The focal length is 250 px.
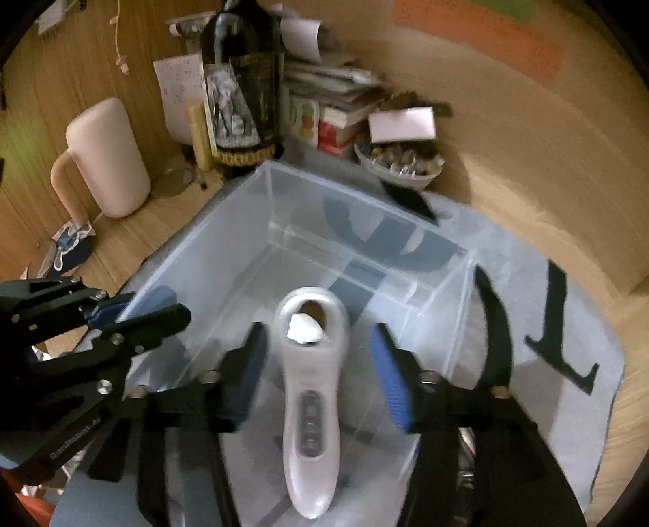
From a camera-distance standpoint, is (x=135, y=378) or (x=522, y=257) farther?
(x=522, y=257)

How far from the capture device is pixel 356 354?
0.569 ft

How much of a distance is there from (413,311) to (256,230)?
14.4 centimetres

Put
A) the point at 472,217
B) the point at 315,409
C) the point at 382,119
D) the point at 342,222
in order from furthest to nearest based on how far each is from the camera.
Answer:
the point at 472,217 > the point at 382,119 > the point at 342,222 > the point at 315,409

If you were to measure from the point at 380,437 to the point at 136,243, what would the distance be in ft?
1.006

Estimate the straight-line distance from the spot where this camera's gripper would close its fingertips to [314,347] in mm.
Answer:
16

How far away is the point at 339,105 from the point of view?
212 mm

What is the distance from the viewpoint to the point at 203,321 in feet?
0.576

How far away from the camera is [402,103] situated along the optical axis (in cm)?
20.6

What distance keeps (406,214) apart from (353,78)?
0.511ft

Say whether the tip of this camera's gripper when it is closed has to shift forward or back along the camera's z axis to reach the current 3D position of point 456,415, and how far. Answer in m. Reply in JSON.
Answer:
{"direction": "back", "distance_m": 0.072}

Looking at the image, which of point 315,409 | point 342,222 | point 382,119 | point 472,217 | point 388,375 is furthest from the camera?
point 472,217

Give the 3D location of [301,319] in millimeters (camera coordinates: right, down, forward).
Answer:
(-9, 29, 143)

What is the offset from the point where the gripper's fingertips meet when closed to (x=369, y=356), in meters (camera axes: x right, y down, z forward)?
(0.037, 0.027, 0.044)

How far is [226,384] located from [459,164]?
0.347 metres

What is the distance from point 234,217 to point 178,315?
0.076 metres

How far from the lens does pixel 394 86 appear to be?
9.78 inches

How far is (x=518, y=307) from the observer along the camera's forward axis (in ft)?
0.649

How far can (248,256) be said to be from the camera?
202 millimetres

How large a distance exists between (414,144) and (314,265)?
0.186 m

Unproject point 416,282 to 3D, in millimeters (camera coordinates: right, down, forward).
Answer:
(78, 11, 188)

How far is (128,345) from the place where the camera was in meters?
0.089

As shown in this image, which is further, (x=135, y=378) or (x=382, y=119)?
(x=382, y=119)

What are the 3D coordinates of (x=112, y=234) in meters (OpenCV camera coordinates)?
(-0.264, -0.045, 0.240)

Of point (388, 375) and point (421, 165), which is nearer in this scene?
point (388, 375)

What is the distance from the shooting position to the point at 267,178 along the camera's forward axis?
176mm

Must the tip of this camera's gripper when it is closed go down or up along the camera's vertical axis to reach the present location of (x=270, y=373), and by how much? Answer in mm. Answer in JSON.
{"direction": "down", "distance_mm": 37}
